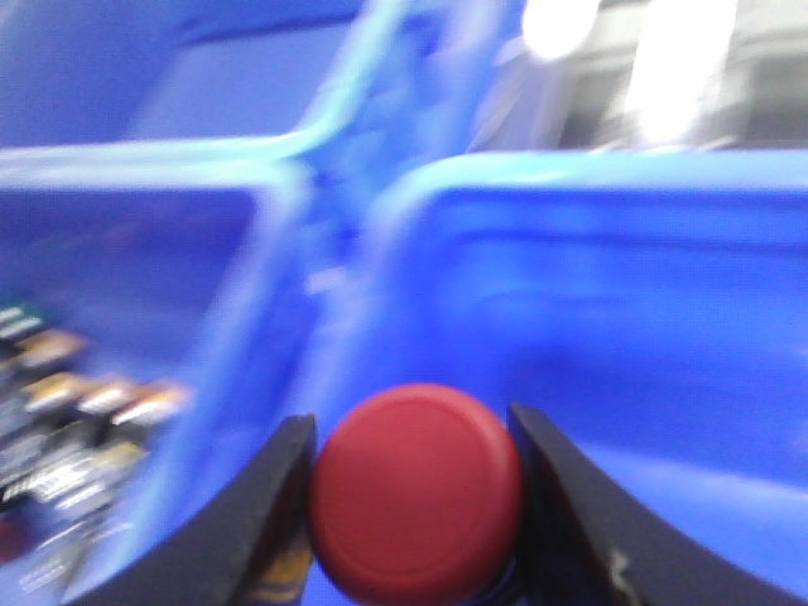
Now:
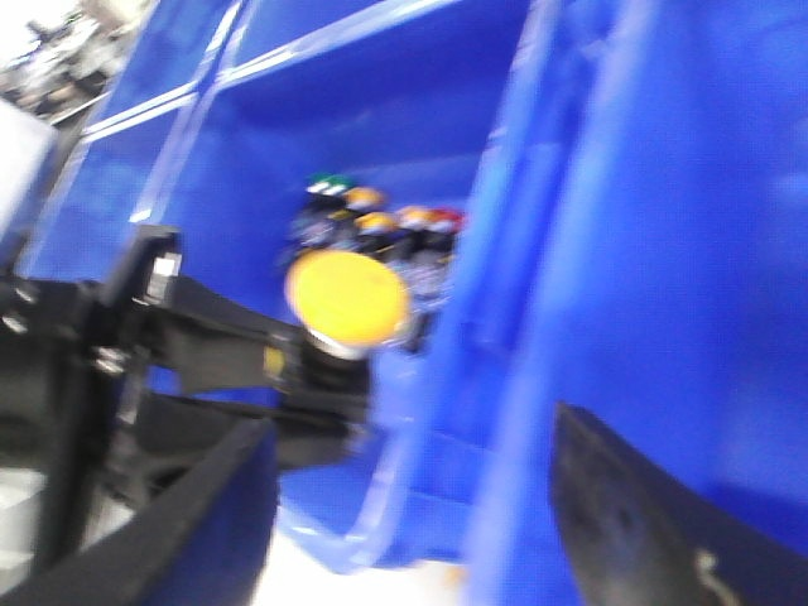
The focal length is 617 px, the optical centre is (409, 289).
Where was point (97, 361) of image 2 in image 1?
out of view
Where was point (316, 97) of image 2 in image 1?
out of view
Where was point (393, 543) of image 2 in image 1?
out of view
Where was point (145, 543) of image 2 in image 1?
on the gripper
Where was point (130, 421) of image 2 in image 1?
out of view
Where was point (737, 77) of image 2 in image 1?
hidden
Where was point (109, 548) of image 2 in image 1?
on the gripper
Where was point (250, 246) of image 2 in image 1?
out of view
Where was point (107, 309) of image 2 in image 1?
out of view
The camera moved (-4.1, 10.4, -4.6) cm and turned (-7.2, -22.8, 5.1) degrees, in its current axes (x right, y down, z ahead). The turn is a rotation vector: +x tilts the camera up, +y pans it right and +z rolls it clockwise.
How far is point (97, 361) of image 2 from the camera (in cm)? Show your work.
Match in image 1: out of view, so can't triangulate
Depth by eye ≈ 19.4 cm
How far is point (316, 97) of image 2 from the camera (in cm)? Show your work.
Match in image 1: out of view, so can't triangulate
Depth by eye ≈ 52.6 cm
